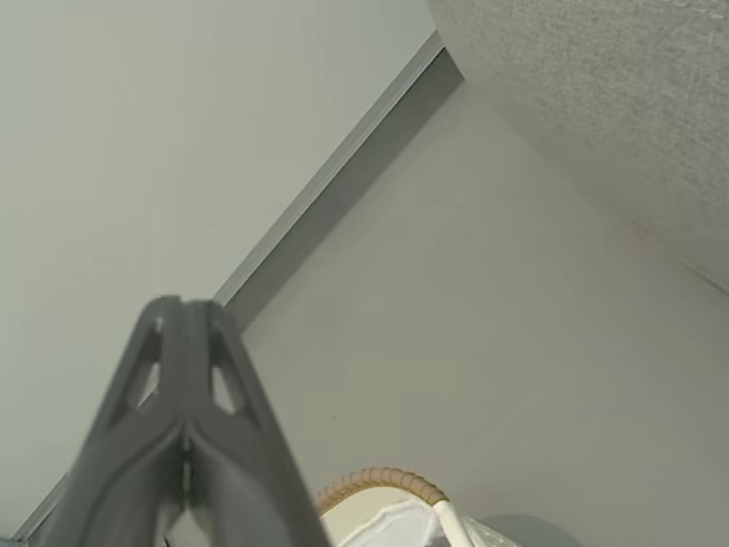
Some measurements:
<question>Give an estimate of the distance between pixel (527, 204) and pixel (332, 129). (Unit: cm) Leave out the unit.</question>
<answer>18.8</answer>
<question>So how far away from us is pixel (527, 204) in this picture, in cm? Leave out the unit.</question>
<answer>65.1</answer>
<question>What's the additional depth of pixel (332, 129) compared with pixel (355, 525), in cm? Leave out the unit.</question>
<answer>22.6</answer>
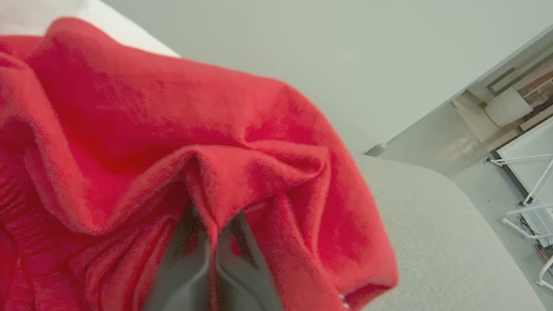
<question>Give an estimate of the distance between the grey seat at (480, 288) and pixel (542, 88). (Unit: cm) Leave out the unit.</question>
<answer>422.6</answer>
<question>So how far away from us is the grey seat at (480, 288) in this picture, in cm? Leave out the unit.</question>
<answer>48.6</answer>
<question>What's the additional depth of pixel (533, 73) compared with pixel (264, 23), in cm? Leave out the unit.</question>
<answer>349.2</answer>
